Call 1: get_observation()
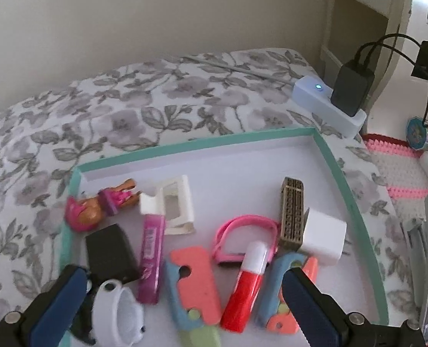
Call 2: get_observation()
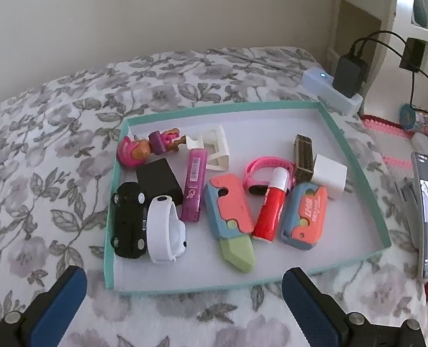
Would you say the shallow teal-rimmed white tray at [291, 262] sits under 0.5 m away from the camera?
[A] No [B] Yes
[B]
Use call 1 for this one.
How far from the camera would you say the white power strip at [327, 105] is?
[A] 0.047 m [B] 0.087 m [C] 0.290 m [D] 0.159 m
[C]
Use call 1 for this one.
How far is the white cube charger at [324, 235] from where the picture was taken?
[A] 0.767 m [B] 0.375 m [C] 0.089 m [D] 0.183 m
[D]
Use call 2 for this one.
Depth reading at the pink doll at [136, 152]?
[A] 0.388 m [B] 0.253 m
[B]
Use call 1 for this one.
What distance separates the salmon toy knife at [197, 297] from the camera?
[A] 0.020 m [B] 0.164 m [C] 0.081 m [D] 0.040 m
[B]
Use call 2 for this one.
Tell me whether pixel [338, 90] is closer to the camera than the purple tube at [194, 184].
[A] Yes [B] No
[B]
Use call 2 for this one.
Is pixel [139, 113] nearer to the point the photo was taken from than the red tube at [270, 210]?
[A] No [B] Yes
[A]
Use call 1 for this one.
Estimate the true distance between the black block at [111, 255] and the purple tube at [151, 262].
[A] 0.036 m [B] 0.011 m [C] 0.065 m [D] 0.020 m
[A]
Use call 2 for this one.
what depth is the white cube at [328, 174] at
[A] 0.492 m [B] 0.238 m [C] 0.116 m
[B]
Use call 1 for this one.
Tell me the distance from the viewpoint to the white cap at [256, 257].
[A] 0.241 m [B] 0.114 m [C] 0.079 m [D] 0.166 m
[D]
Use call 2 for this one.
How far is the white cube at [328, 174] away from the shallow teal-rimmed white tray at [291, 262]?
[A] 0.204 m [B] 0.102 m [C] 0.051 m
[B]
